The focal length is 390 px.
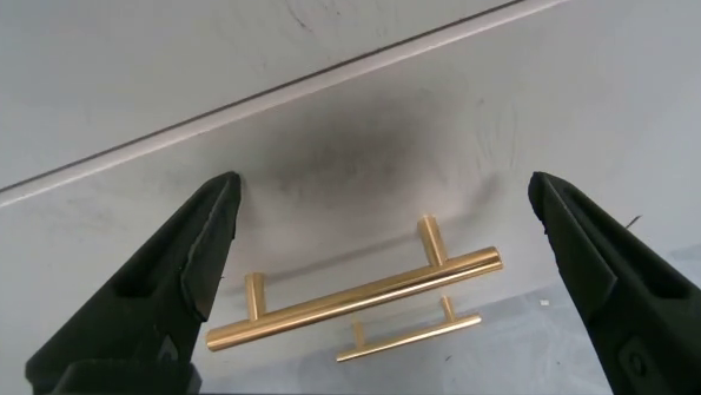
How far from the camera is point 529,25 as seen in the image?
10.8 cm

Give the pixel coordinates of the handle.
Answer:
(355, 298)

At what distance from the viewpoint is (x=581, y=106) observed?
0.136m

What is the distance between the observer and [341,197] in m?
0.156

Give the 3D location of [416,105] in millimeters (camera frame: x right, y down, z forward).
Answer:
(21, -29, 122)

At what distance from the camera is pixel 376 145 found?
0.134 m

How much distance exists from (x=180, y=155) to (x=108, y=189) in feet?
0.099

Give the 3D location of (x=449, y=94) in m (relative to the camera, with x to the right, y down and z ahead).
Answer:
(0.031, -0.033, 0.121)

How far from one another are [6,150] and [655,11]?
0.194 meters

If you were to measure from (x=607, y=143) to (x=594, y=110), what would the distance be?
29 mm

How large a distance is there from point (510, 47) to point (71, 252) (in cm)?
17.6

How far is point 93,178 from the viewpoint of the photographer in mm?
125

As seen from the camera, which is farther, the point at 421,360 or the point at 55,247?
the point at 421,360

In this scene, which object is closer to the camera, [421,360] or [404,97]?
[404,97]

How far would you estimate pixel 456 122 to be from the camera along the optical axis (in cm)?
13.2

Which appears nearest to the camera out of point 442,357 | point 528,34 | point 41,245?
point 528,34

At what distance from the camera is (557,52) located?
0.115 meters

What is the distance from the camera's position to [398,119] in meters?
0.126
